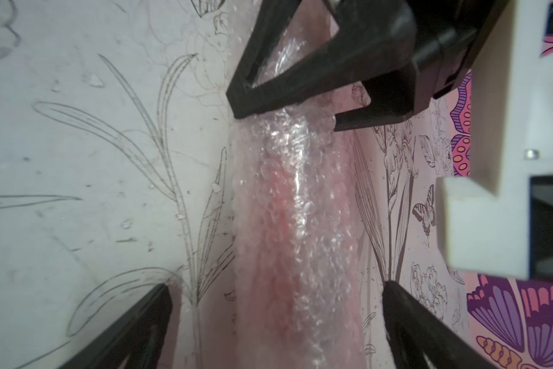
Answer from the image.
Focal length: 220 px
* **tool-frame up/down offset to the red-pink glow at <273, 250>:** up 1.2 cm
